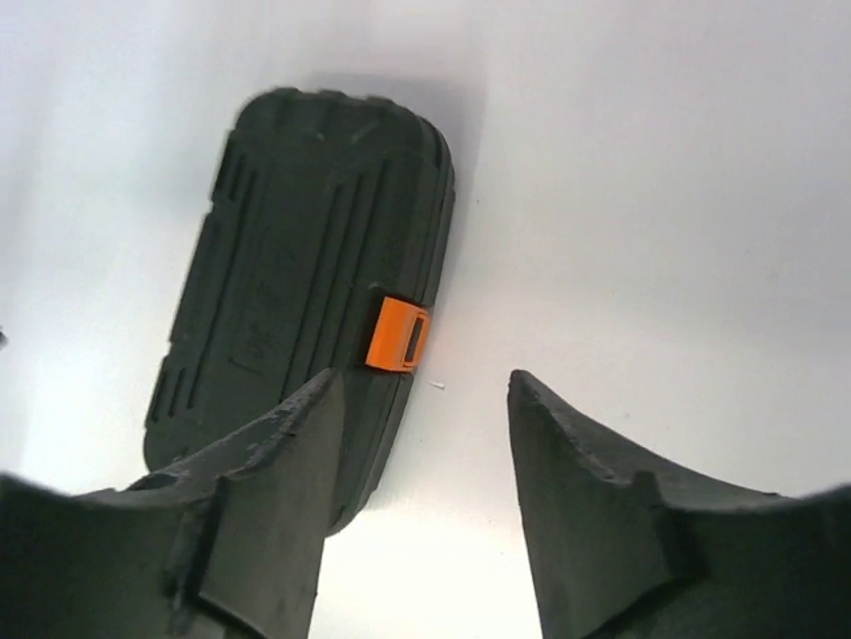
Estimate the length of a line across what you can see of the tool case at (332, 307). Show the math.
Physical size ~ 14.8 cm
Edges: (191, 266), (426, 335)
Size in pixels = sqrt((426 - 191)**2 + (335 - 266)**2) = 245 px
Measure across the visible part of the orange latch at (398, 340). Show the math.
Physical size ~ 3.6 cm
Edges: (390, 370), (409, 304)
Size in pixels = sqrt((409 - 390)**2 + (370 - 304)**2) = 69 px
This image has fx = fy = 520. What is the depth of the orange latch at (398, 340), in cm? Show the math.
Depth = focal length * physical size / size in pixels = 520 * 3.6 / 69 = 27.1 cm
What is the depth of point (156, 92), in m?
0.442
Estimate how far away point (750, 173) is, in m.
0.267
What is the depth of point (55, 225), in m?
0.467
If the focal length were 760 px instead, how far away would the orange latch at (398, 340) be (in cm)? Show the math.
Depth = focal length * physical size / size in pixels = 760 * 3.6 / 69 = 39.7 cm
